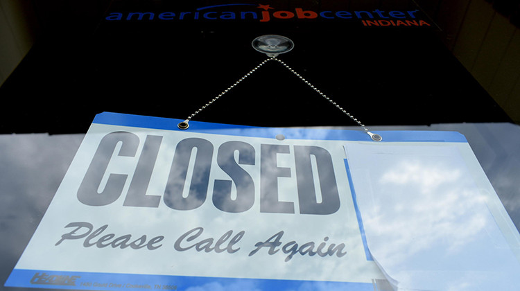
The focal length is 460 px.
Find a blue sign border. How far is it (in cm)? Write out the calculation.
Pixel: (276, 131)
Opposite edges: (96, 120), (464, 140)
Span in pixels = sqrt((464 - 96)**2 + (140 - 120)**2) = 369 px
Actual span ~ 28.0 cm
Depth = focal length * actual span / span in pixels = 460 * 28.0 / 369 = 34.9 cm
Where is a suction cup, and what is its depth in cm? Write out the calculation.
Pixel: (272, 44)
Opposite edges: (251, 43), (293, 45)
Span in pixels = sqrt((293 - 251)**2 + (45 - 43)**2) = 42 px
Actual span ~ 4.0 cm
Depth = focal length * actual span / span in pixels = 460 * 4.0 / 42 = 43.8 cm
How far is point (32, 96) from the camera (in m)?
0.37
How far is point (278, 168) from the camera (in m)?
0.32
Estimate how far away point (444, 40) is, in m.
0.46
